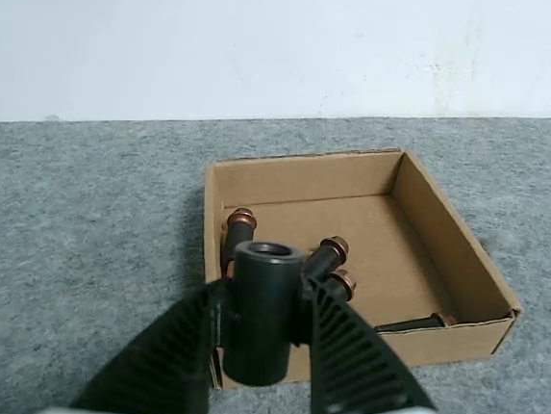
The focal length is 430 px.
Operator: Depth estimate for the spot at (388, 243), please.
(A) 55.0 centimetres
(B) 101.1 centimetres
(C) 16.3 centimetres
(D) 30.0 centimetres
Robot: D
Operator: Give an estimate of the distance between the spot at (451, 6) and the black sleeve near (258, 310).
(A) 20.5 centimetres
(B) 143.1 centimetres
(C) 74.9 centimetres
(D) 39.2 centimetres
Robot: D
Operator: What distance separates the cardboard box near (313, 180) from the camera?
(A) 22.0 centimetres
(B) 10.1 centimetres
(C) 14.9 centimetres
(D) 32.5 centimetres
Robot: D
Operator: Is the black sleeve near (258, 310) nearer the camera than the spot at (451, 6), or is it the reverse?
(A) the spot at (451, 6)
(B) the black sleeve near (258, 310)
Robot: B
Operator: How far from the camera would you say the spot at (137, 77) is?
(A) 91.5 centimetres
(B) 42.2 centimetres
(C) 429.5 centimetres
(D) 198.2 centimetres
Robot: B
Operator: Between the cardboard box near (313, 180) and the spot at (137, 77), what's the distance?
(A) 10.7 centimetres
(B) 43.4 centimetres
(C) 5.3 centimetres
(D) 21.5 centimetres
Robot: D
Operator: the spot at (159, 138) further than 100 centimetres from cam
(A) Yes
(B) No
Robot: B
